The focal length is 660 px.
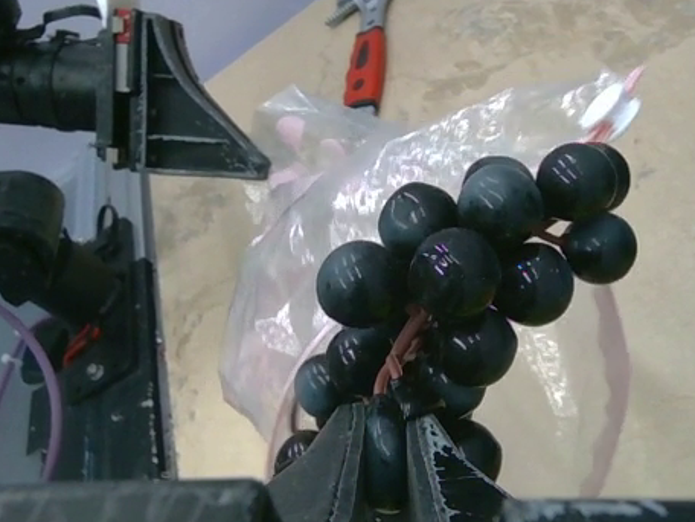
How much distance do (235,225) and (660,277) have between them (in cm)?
36.5

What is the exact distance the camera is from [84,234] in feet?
2.35

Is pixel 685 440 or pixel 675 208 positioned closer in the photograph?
pixel 685 440

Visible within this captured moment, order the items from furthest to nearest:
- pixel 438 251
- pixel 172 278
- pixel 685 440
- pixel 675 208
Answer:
pixel 172 278
pixel 675 208
pixel 685 440
pixel 438 251

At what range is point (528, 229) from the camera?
0.14 meters

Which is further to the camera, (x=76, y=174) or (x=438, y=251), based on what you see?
(x=76, y=174)

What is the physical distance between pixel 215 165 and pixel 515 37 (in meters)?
0.27

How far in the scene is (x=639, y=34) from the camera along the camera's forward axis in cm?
45.8

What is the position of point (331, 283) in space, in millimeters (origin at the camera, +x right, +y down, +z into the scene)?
(-3, 5, 144)

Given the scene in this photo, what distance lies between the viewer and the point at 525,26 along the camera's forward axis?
1.741 ft

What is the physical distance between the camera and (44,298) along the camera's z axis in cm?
56.4

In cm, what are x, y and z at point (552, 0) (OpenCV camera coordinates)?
(17.0, -21.5, 53.1)

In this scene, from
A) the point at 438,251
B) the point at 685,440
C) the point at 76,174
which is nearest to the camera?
the point at 438,251

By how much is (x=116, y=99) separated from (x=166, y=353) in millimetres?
215

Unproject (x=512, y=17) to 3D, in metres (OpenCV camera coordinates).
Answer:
(0.140, -0.206, 0.546)

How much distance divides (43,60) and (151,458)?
0.913ft

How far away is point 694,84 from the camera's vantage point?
40.8 cm

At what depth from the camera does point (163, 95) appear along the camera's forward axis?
437 mm

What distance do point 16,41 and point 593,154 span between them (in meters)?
0.40

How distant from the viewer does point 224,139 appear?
1.469 feet

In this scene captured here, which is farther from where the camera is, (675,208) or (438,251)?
(675,208)

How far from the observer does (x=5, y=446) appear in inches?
22.98

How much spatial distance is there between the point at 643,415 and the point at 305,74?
484mm
